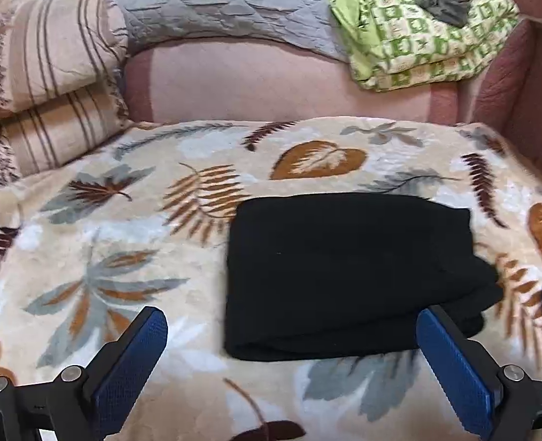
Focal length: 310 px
- the point at 484,427 compared to the point at 386,139, nearer: the point at 484,427
- distance from the point at 281,100 to the point at 227,217: 17 inches
- the point at 281,100 depth estimate: 27 inches
- Euclidean distance the point at 484,427 to the point at 386,139: 21 inches
- camera range to the point at 456,84: 25 inches
- the point at 345,65 camera depth: 25 inches
- the point at 272,361 distance from lens: 8 inches
